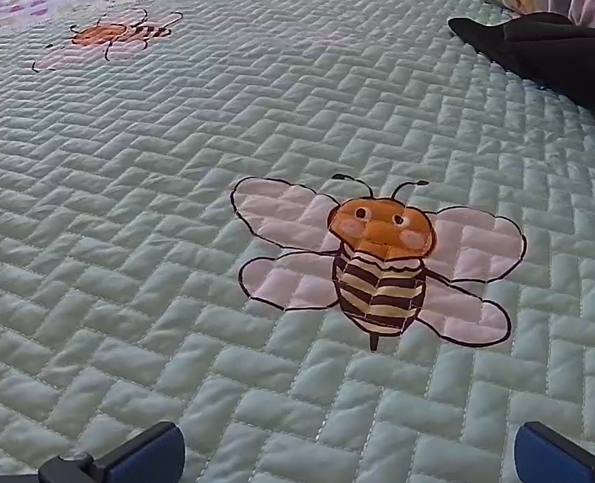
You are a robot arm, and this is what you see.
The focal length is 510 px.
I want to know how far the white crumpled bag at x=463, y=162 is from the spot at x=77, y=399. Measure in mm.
I don't see any white crumpled bag in this image.
Point to the quilt.
x=70, y=277
Determine whether the spot at x=300, y=280 is positioned farther from the camera than the spot at x=378, y=151.
No
